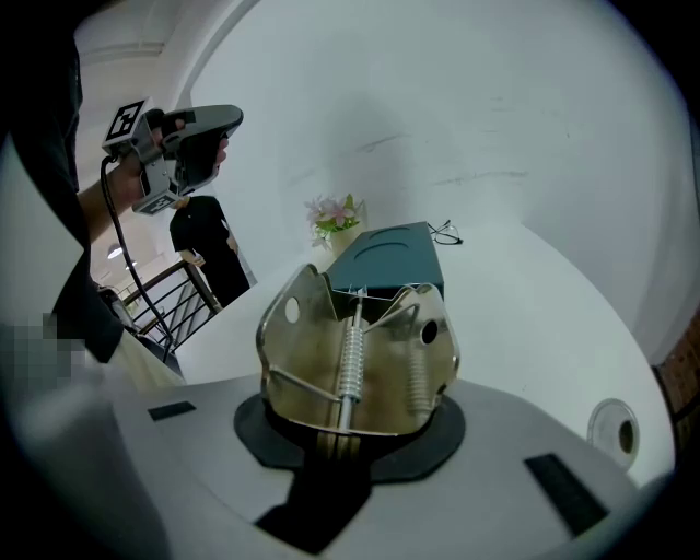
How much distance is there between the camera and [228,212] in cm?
86.3

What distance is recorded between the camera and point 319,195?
1.903 feet

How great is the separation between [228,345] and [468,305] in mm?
440

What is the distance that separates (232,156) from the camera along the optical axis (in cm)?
61.9

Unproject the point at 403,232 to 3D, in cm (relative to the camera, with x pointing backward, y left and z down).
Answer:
(-31.1, -9.9, -9.2)

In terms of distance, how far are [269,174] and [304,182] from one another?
0.20 metres

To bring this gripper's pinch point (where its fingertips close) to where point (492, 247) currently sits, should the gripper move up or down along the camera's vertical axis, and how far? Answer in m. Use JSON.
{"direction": "up", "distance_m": 0.122}

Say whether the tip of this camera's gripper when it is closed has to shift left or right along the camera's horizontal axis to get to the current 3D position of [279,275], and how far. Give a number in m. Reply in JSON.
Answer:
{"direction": "left", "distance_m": 0.243}

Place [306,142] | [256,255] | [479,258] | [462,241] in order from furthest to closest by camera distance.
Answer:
[256,255], [306,142], [462,241], [479,258]

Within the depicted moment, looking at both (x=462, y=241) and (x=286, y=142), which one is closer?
(x=462, y=241)

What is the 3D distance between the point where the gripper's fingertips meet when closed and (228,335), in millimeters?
352

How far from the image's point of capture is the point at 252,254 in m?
0.97

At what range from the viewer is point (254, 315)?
0.35 m

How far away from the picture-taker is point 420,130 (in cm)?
34.4

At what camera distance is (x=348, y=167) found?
486 millimetres

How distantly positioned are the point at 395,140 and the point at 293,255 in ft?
2.15

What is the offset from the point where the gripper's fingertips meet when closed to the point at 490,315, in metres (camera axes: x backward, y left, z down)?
(-0.067, -0.183, -0.006)

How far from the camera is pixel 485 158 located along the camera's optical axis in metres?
0.31

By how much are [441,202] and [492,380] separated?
0.46m

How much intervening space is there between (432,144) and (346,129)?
26.9 cm

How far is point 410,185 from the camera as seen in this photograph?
0.44 meters

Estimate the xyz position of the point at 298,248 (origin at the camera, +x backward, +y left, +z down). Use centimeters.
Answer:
(-76.5, 26.2, -14.5)

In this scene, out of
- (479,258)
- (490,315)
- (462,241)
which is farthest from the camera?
(462,241)

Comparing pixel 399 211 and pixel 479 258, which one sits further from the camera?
pixel 399 211

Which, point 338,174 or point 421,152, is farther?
point 338,174

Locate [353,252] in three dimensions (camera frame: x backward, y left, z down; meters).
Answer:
(-0.272, -0.002, -0.045)

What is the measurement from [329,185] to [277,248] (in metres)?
0.46
